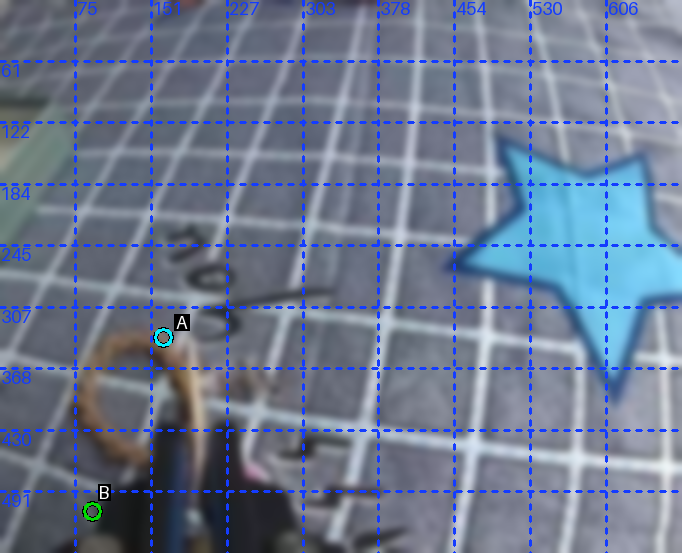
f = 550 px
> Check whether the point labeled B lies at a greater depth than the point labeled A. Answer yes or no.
No
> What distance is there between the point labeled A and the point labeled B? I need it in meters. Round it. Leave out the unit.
0.07
